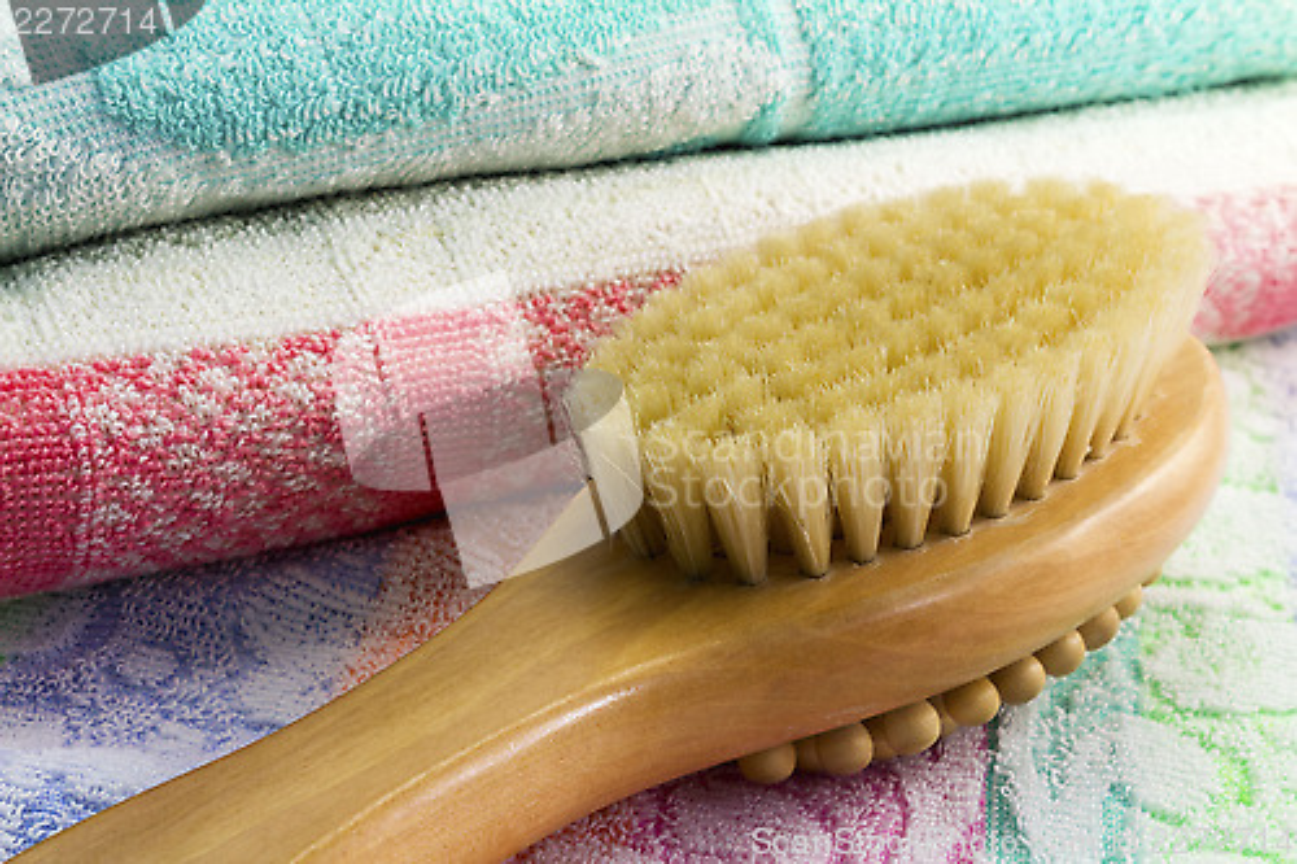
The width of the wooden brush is 3.2 in.
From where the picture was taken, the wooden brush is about 11.2 in away.
